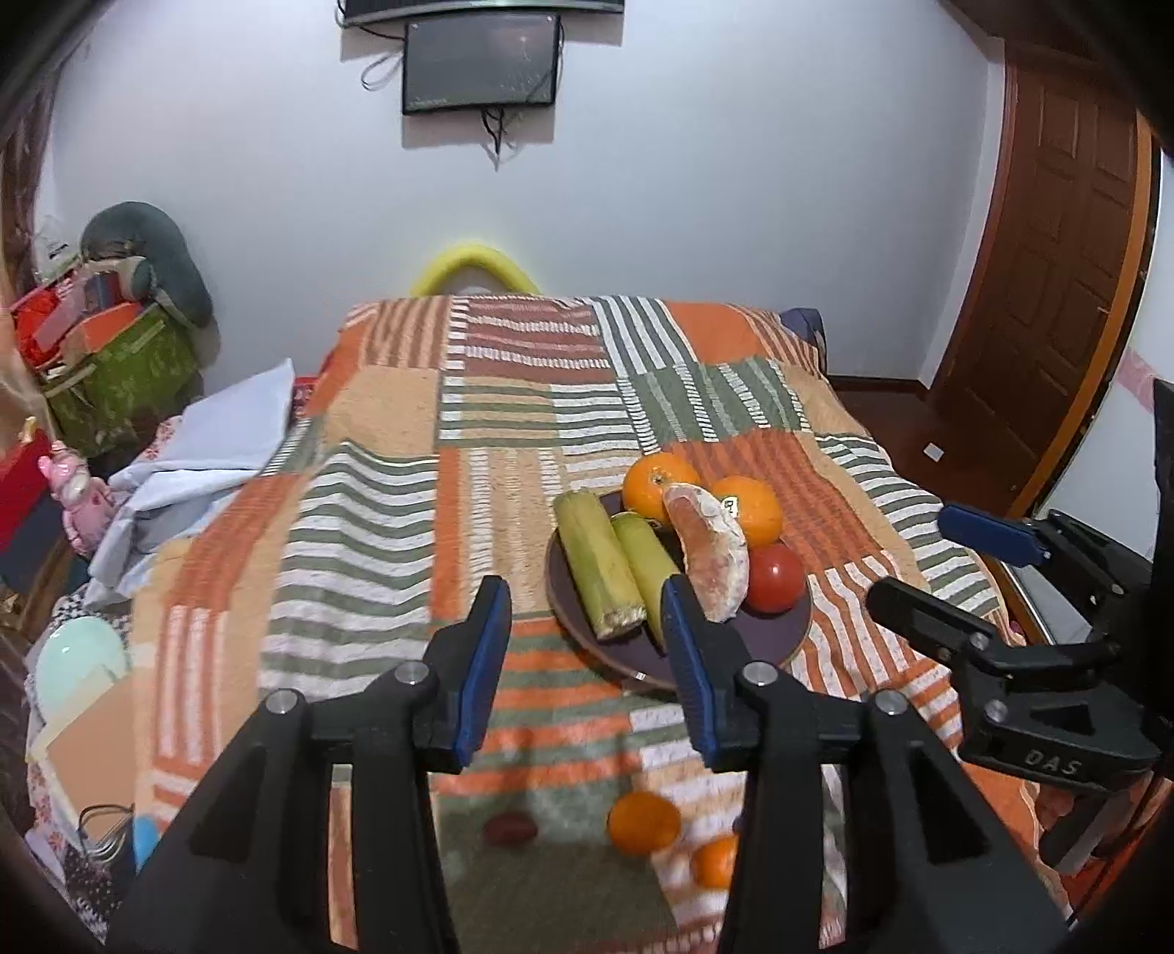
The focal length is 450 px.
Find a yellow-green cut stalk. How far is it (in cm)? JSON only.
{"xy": [601, 574], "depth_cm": 26.1}
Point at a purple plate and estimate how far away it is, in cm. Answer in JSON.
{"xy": [772, 637], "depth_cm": 27.3}
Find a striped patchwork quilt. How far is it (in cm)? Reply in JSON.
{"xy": [442, 432], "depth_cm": 42.3}
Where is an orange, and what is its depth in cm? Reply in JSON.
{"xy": [642, 820], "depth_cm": 16.9}
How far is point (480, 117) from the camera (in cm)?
89.1
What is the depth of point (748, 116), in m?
0.97
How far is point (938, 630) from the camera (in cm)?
10.3
